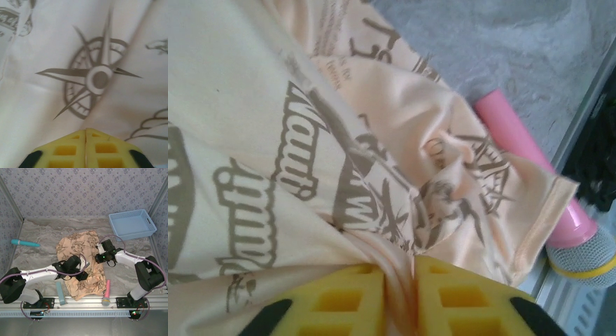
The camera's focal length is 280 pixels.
Input: the depth at the t-shirt at (x=399, y=126) (mm)? No need to be exact. Answer in JSON.
Output: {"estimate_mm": 144}
Input: How far off is the surface at (x=465, y=175) from whoever took this picture (mm)? No need to be exact. Answer in JSON.
Output: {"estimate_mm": 134}
Input: Which sits in front relative to the camera, the surface at (x=524, y=21) or the surface at (x=228, y=145)? Answer in JSON.
Output: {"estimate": "surface at (x=228, y=145)"}
